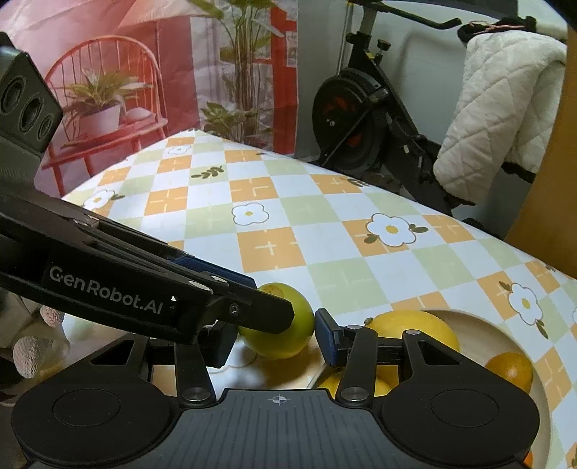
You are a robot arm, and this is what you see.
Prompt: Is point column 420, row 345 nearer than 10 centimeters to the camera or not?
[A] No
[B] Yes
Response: [B]

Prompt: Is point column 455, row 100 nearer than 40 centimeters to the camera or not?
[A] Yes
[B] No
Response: [B]

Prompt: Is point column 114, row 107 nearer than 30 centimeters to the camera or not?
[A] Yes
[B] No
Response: [B]

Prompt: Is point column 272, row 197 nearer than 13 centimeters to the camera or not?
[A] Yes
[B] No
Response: [B]

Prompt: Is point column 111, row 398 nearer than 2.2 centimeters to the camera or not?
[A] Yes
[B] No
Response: [B]

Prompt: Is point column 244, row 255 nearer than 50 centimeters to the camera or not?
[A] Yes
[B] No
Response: [A]

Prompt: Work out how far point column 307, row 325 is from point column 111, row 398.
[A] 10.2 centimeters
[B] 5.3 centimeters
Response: [A]

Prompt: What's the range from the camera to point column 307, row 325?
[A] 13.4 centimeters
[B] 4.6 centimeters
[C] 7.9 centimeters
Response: [A]

